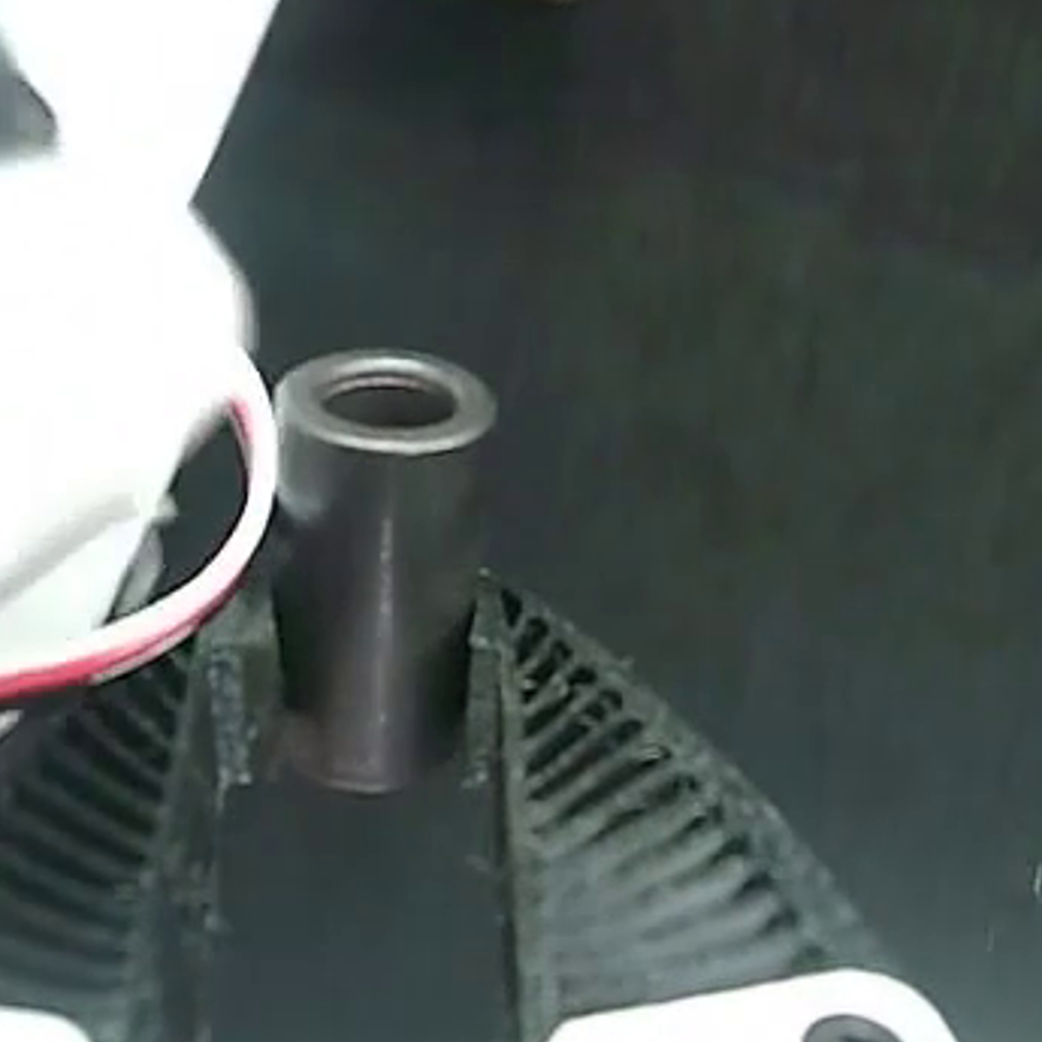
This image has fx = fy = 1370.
Measured across, the sleeve comes to 1.9 centimeters.
Measured along its longest side, the sleeve is about 4.2 centimeters.
